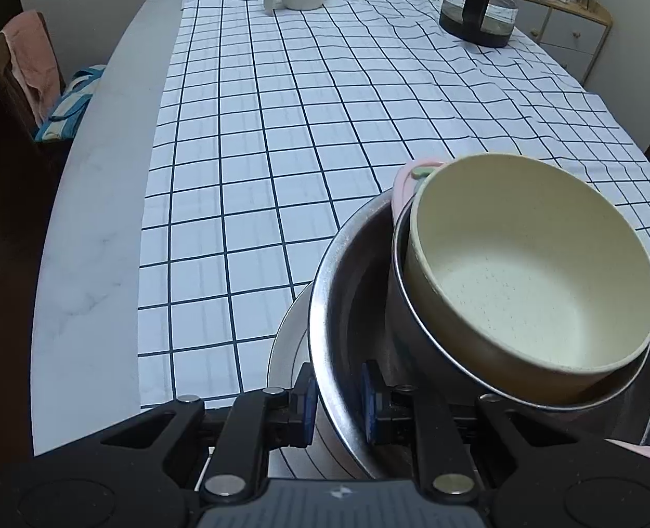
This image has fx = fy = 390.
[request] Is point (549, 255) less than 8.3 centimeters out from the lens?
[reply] no
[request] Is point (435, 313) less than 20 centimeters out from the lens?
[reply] yes
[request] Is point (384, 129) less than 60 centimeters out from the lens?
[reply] yes
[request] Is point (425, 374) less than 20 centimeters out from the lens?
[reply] yes
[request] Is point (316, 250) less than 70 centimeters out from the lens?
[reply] yes
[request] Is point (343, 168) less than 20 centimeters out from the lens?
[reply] no
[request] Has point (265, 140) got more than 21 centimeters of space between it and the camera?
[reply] yes
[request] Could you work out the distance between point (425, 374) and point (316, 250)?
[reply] 19.8 centimeters
